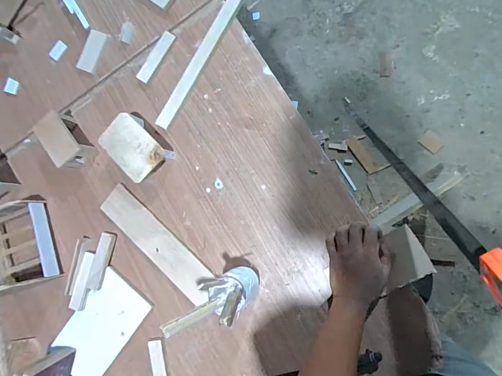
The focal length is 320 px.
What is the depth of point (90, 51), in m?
0.698
